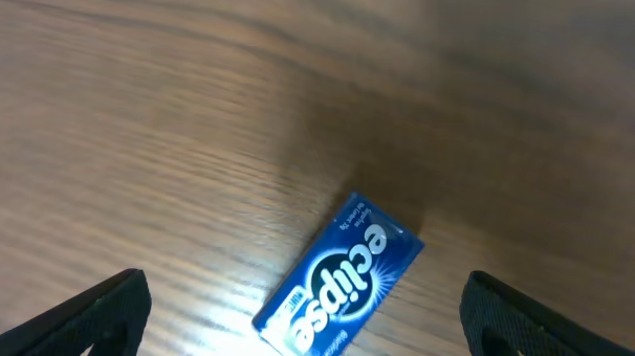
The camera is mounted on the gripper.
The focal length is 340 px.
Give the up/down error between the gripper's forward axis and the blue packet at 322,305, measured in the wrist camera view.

4.7 centimetres down

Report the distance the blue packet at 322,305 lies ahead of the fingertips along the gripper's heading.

about 3.6 centimetres

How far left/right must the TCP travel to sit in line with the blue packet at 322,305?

1.0 centimetres right

